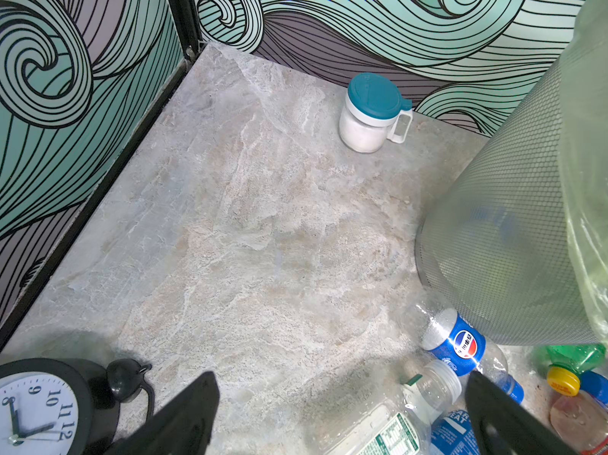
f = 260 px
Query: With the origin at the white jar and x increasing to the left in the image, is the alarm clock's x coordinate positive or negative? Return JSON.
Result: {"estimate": "positive"}
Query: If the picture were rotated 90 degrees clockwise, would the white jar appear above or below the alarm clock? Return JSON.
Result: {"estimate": "below"}
